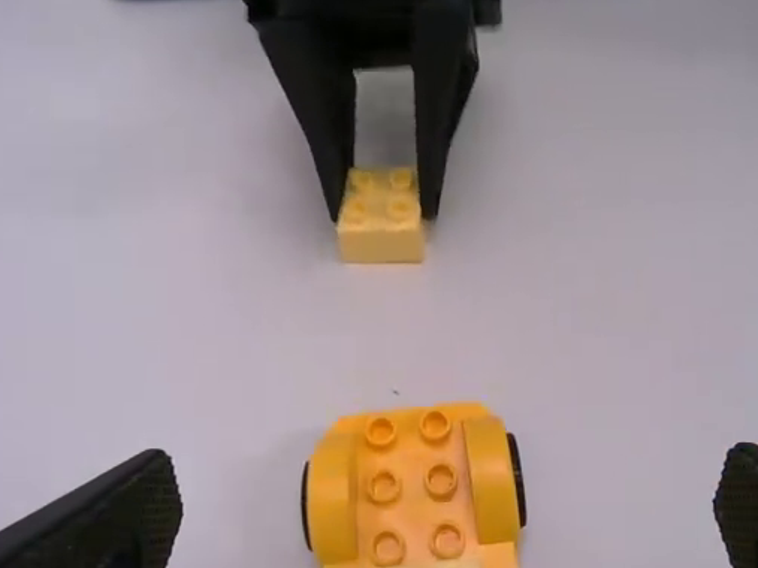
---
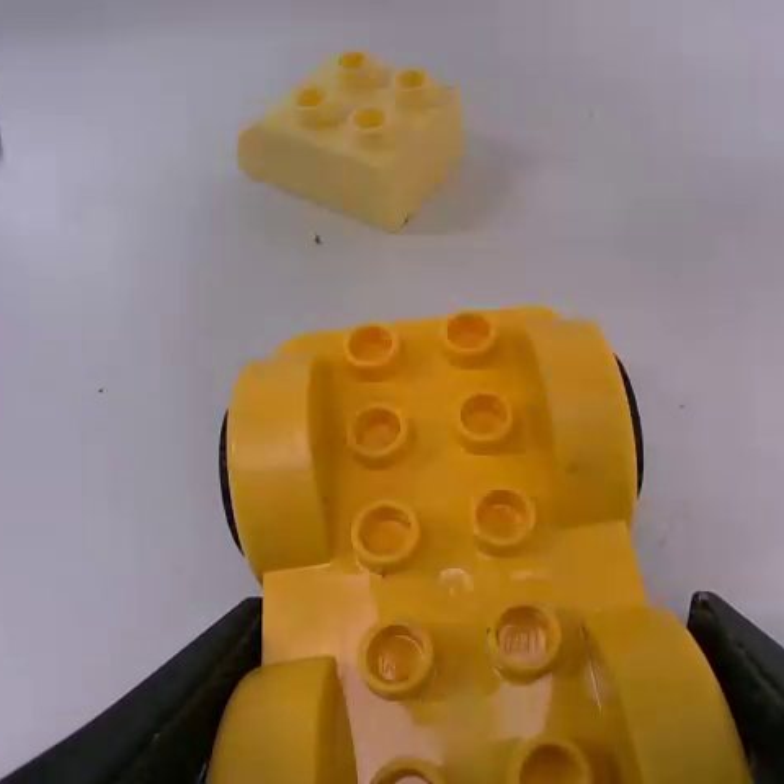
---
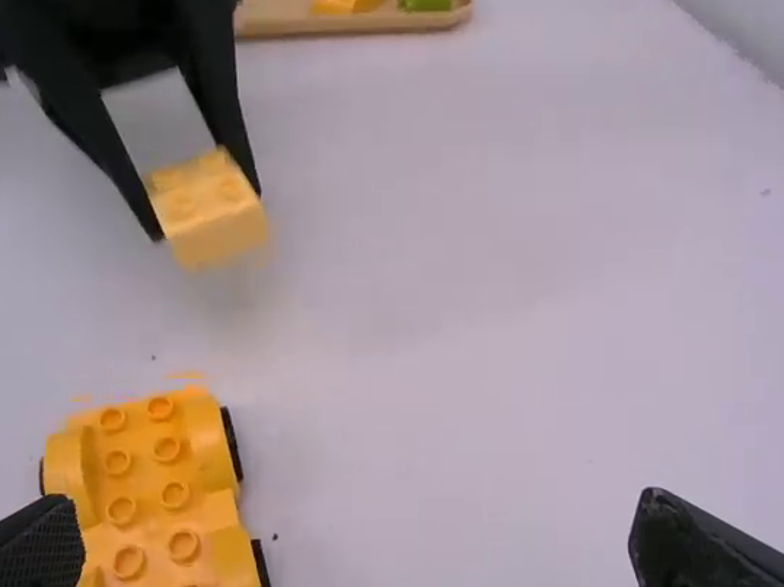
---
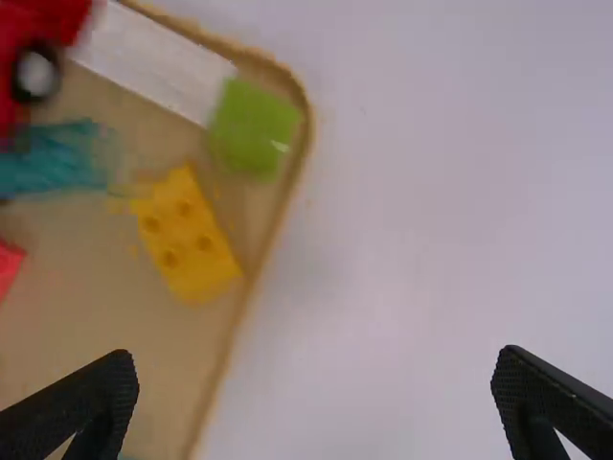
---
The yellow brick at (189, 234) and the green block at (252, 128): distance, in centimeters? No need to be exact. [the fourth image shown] 5 cm
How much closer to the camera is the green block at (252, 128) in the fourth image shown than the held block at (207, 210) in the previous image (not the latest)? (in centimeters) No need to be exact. 3 cm
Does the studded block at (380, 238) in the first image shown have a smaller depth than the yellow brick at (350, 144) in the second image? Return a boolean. false
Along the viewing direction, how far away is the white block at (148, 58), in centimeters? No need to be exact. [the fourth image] 17 cm
